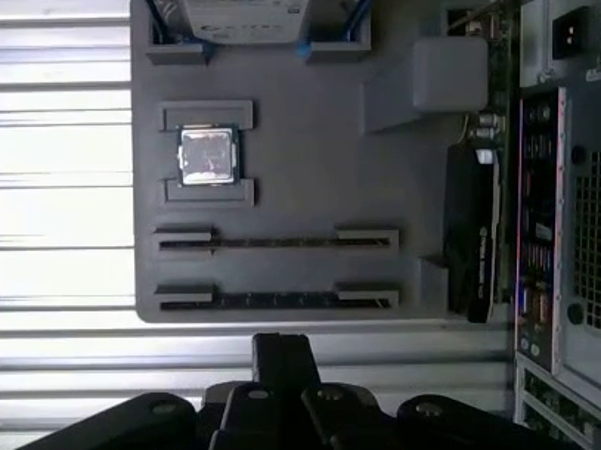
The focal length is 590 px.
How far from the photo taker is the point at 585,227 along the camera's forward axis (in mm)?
309

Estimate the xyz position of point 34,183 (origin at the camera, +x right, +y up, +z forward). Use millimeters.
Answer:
(-168, 26, 352)

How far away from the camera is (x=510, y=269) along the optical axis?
0.383 m

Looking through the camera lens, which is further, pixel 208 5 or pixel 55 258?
pixel 55 258

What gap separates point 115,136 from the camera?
354 mm

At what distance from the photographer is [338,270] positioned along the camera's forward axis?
0.367m

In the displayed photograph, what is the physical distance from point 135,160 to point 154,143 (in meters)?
0.016

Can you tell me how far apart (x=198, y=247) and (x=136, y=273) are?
0.048 metres

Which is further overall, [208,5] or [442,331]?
[442,331]

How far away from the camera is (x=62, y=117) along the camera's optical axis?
35.0 cm

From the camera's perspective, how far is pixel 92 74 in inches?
13.76

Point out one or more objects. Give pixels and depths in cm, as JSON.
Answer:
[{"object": "expansion card", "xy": [476, 232], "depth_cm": 30.3}, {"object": "ram", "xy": [276, 241], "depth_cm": 36.1}, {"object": "small square processor chip", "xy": [207, 155], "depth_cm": 34.2}, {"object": "holder", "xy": [387, 151], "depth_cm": 36.5}]

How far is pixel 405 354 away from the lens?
38.5cm

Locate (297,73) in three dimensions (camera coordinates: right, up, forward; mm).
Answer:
(-2, 93, 354)

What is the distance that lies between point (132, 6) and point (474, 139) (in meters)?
0.216

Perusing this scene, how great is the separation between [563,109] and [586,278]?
88mm

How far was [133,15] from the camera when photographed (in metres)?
0.345

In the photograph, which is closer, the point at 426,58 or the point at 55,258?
the point at 426,58
